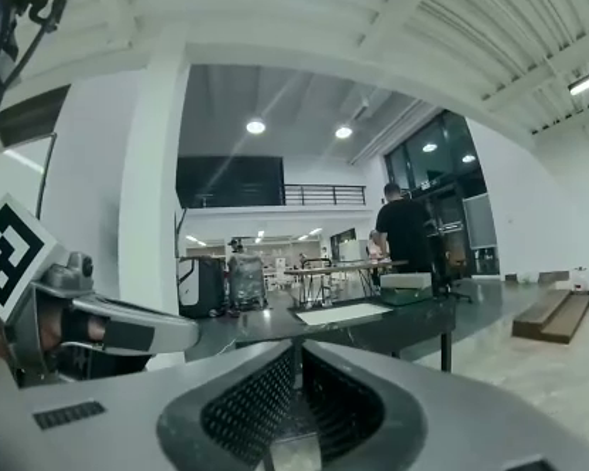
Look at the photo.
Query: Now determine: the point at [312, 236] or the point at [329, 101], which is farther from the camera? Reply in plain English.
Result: Between the point at [312, 236] and the point at [329, 101], the greater distance from the camera belongs to the point at [312, 236].
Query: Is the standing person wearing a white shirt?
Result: No, it's black.
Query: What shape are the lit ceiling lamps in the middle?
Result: Round
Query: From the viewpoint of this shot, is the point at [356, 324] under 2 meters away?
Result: Yes
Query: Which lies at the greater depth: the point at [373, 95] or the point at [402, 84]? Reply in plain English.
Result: Comparing the point at [402, 84] and the point at [373, 95], the more distant object is the point at [373, 95].
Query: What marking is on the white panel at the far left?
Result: It has a blocky black-and-white pattern, like a fiducial marker.
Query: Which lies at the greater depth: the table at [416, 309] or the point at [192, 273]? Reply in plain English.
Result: Ranking the table at [416, 309] and the point at [192, 273] by depth, the farther comes out as the point at [192, 273].
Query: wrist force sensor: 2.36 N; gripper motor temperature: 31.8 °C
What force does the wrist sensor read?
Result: 2.36 N
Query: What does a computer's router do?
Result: It forwards data between networks, such as a home network and the internet.
